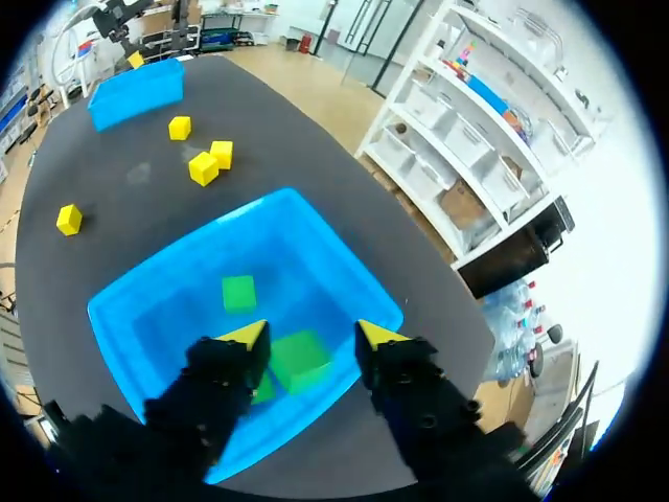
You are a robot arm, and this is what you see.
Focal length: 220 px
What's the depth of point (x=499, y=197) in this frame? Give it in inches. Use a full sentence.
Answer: In this image, the depth of point (x=499, y=197) is roughly 38.3 inches.
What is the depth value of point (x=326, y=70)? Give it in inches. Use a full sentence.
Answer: The distance from the camera to point (x=326, y=70) is 99.0 inches.
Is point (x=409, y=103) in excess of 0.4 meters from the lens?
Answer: yes
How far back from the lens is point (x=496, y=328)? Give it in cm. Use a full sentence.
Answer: Point (x=496, y=328) appears at a camera distance of 95.8 centimeters.
